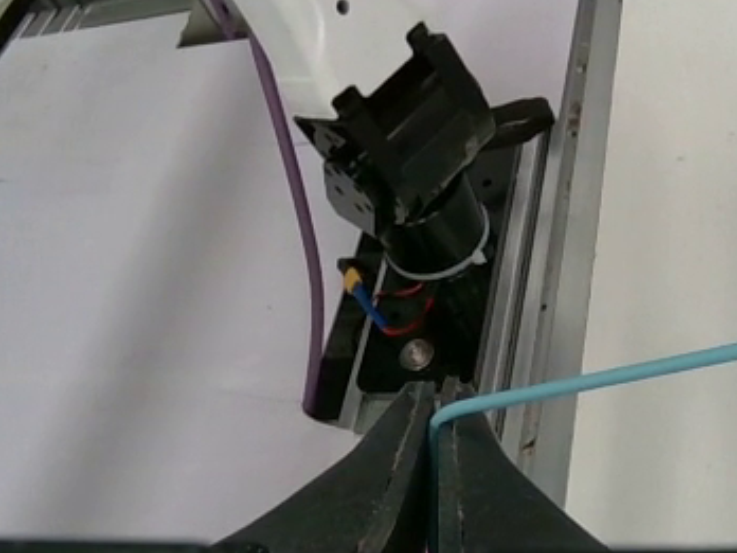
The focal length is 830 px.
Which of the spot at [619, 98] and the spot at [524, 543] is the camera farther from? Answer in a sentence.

Of the two, the spot at [619, 98] and the spot at [524, 543], the farther is the spot at [619, 98].

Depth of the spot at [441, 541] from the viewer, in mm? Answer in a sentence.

The image puts the spot at [441, 541] at a depth of 80 millimeters.

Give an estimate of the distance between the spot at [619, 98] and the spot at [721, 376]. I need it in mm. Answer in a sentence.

Between the spot at [619, 98] and the spot at [721, 376], the distance is 219 millimeters.

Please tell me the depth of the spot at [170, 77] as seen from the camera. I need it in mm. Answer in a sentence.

The spot at [170, 77] lies at roughly 763 millimeters from the camera.

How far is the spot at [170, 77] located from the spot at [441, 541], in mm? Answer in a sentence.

The spot at [170, 77] and the spot at [441, 541] sit about 734 millimeters from each other.

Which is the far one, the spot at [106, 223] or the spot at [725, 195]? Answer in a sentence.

Depth comparison of the spot at [106, 223] and the spot at [725, 195]: the farther is the spot at [106, 223].

